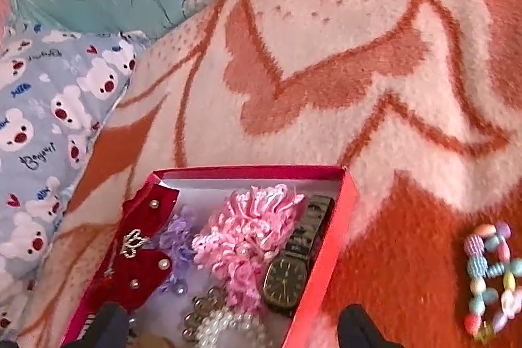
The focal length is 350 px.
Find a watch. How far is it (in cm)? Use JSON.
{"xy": [287, 272], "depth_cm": 20.0}
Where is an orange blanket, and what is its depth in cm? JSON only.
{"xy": [490, 71], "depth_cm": 20.0}
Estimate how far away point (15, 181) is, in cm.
42.4
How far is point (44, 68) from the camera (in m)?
0.466
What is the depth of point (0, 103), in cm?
43.4
